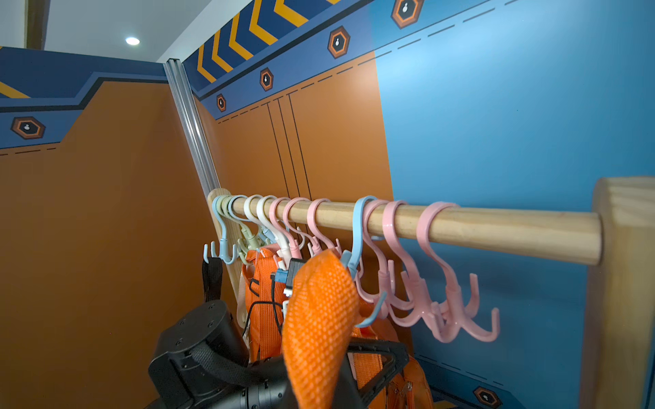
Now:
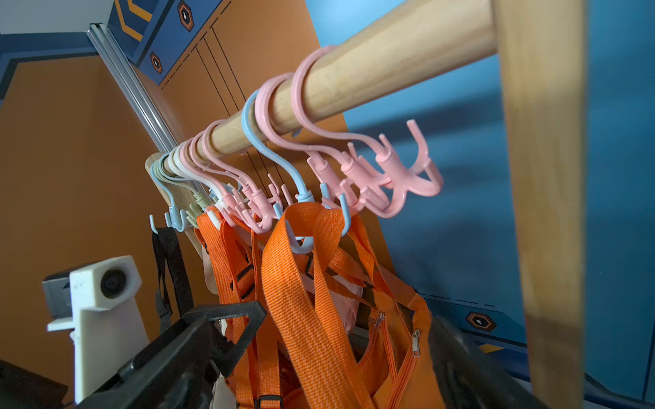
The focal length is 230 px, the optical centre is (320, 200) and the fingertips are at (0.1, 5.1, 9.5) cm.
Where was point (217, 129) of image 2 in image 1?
[323, 209]
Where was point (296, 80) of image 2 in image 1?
[427, 217]
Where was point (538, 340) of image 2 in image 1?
out of view
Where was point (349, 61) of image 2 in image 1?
[486, 230]
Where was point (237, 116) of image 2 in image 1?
[350, 209]
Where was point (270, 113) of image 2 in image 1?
[394, 226]
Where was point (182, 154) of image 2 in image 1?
[272, 210]
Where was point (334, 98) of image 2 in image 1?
[463, 242]
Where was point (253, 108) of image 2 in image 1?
[372, 214]
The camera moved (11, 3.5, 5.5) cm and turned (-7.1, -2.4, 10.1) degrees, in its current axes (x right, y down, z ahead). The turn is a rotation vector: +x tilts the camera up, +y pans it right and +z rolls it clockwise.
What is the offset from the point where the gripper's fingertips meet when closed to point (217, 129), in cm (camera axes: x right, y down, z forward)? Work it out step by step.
Same point in image 1: (323, 209)
Lens distortion: small
With the camera's turn undone = (323, 209) rotated by (7.1, 2.4, -10.1) degrees = (332, 179)
Parallax in x = 332 − 217 = 115 px
Pixels from centre = 332 − 320 = 12 px
Depth = (focal length × move right − pixels from centre × move ahead) ÷ parallax = (230 × 11 − 12 × 5.5) ÷ 115 = (2530 − 66) ÷ 115 = 2464 ÷ 115 = 21.4 cm
Right of the camera ≈ -9.6 cm
Down from the camera ≈ -6.1 cm
From the fingertips = (right, down, depth) − fingertips = (-9.6, -6.1, 21.4) − (0.1, 5.1, 9.5) = (-9.7, -11.2, 11.9) cm
Between the fingers? no
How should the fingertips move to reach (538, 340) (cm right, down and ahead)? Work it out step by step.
Same point in image 1: out of view, so can't triangulate
Depth ≈ 9.6 cm
Right of the camera ≈ 9.1 cm
Down from the camera ≈ 5.5 cm
From the fingertips = (right, down, depth) − fingertips = (9.1, 5.5, 9.6) − (0.1, 5.1, 9.5) = (9.0, 0.4, 0.1) cm
Between the fingers? no
